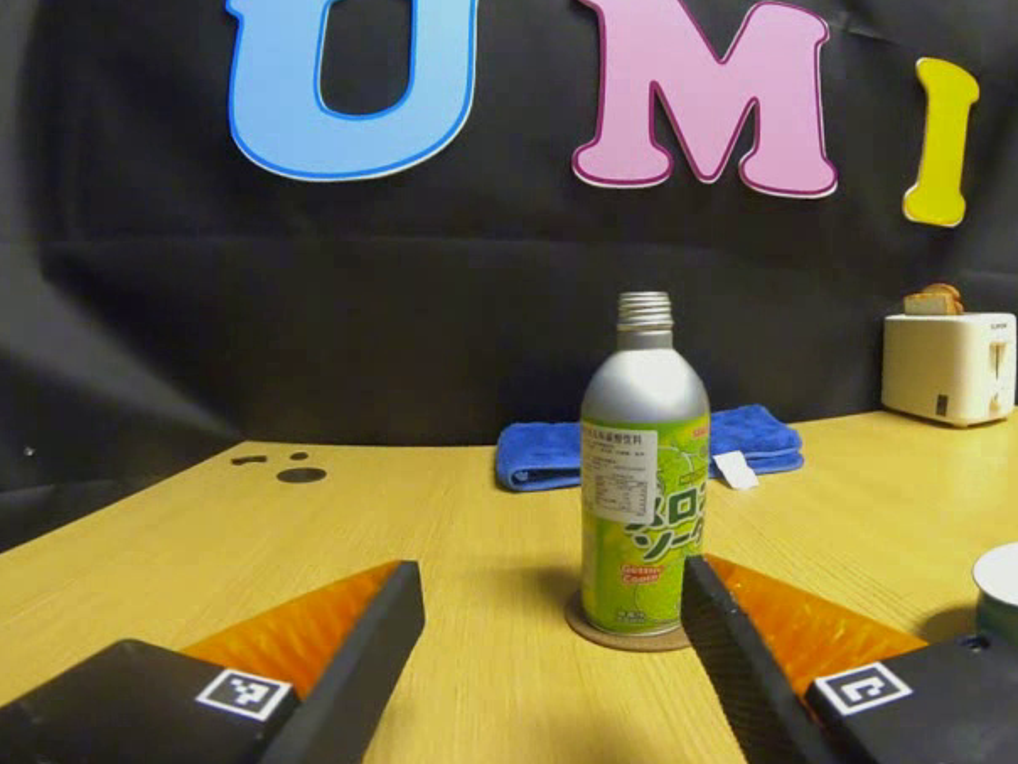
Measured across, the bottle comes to 6 centimeters.
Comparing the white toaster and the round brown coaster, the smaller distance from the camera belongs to the round brown coaster.
